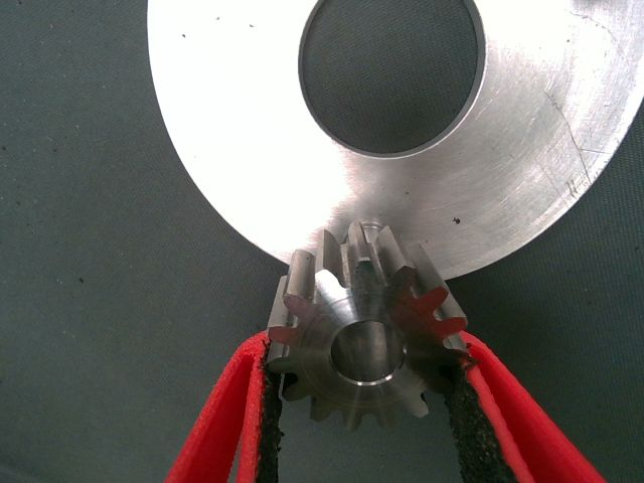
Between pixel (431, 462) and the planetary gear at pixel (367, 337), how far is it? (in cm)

12.2 centimetres

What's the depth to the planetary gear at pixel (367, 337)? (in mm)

80 millimetres

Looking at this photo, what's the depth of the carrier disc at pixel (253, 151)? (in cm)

12.4 centimetres

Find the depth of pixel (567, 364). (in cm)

14.5 centimetres

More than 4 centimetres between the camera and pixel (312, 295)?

Yes

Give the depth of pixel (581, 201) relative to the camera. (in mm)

122 millimetres

